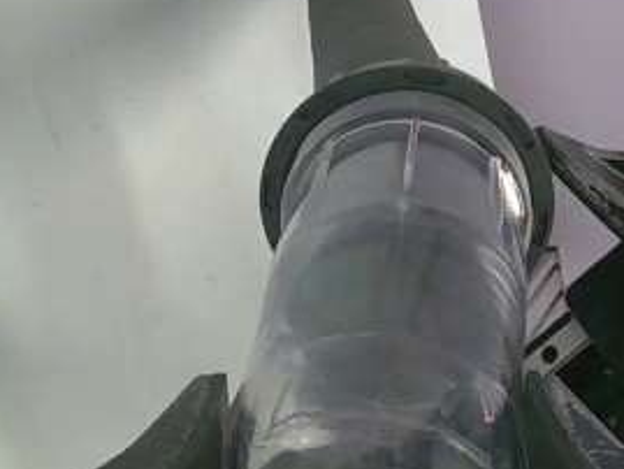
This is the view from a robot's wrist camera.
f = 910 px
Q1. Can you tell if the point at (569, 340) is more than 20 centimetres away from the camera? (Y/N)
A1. Y

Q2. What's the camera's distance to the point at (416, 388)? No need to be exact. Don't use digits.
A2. Thirteen centimetres

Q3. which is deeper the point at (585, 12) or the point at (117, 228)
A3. The point at (585, 12)

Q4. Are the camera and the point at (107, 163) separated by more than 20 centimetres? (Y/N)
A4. Y

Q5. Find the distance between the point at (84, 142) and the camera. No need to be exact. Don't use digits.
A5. Thirty-eight centimetres

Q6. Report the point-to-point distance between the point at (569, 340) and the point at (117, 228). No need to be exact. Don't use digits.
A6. Twenty centimetres

